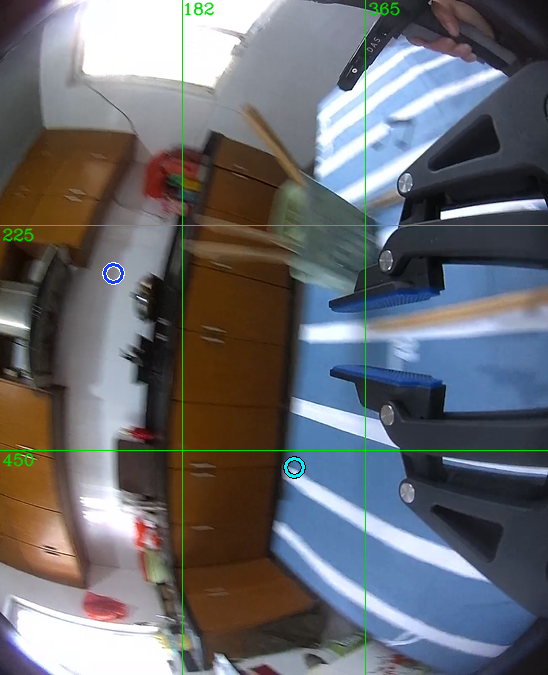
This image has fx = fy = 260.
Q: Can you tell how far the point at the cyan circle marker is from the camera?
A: 17.1 inches
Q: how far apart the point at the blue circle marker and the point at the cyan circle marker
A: 75.0 inches
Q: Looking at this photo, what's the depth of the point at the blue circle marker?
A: 65.2 inches
